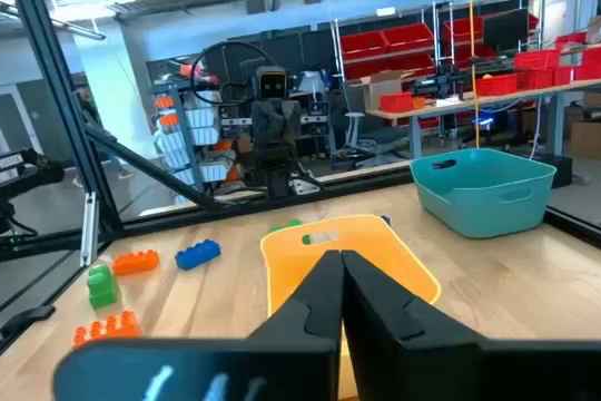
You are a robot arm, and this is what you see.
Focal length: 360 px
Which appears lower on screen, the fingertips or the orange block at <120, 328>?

The orange block at <120, 328> is lower in the picture.

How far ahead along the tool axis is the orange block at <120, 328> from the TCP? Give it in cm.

22.0 centimetres in the pointing direction.

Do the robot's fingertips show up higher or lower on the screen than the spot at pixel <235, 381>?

The robot's fingertips are higher in the frame.

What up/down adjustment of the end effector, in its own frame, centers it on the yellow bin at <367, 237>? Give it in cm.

You'd move 12.6 centimetres down.

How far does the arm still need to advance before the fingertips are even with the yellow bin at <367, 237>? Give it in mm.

It's 275 millimetres.

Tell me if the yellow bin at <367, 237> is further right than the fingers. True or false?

True.

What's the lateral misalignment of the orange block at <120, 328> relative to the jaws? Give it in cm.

21.1 centimetres left, more or less.

